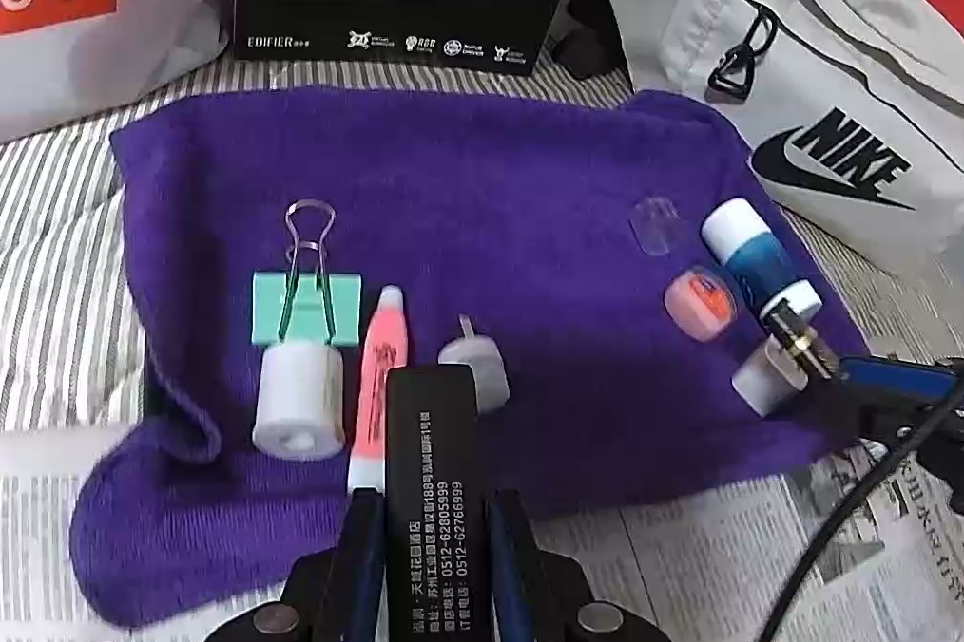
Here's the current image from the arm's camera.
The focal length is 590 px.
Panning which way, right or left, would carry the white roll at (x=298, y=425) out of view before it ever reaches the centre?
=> Right
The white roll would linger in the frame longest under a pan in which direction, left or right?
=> Left
